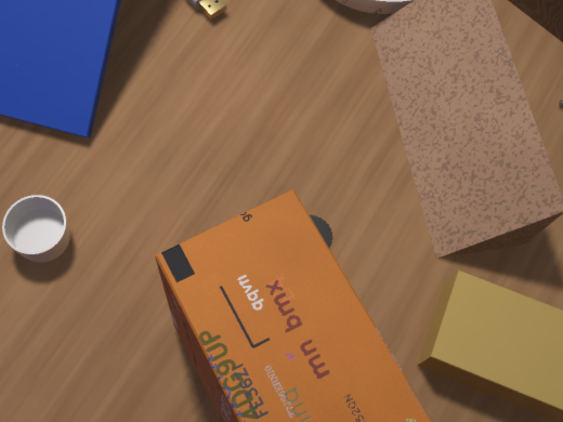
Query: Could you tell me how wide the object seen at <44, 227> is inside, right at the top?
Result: About 3 cm
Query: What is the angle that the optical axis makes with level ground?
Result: About 67 deg
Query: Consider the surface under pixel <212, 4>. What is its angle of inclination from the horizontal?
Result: About 1 deg
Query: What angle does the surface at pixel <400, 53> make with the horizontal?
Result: About 44 deg
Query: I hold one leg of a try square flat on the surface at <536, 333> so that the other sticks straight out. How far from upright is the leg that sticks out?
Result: About 0 deg
